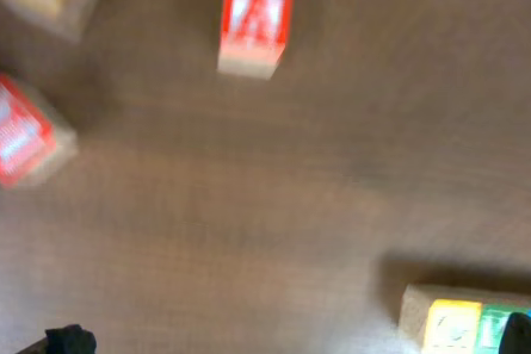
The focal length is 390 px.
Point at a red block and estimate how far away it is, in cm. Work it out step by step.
Location: (257, 11)
Edge pixels: (222, 29), (287, 36)
Apparent span = √((287 − 222)² + (36 − 29)²) = 65 px
Actual span ≈ 3.0 cm
Distance = focal length × actual span ÷ apparent span = 390 × 3.0 ÷ 65 = 18.0 cm
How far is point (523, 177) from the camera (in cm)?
24.3
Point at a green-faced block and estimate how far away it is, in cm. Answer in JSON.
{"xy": [495, 314], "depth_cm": 21.3}
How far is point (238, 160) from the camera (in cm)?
20.9
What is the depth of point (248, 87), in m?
0.21
